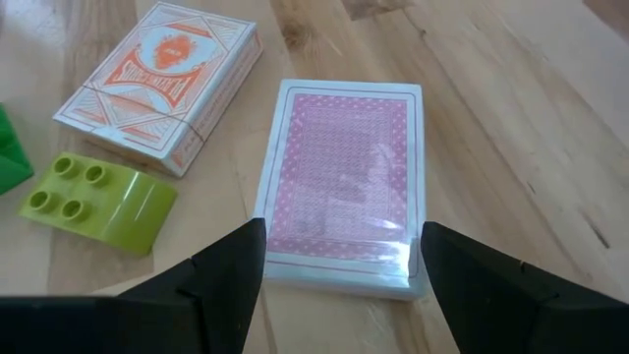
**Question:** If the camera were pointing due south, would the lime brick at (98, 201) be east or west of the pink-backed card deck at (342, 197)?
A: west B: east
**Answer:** B

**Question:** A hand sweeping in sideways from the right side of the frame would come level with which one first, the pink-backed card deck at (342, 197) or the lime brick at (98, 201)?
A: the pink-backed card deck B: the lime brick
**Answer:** A

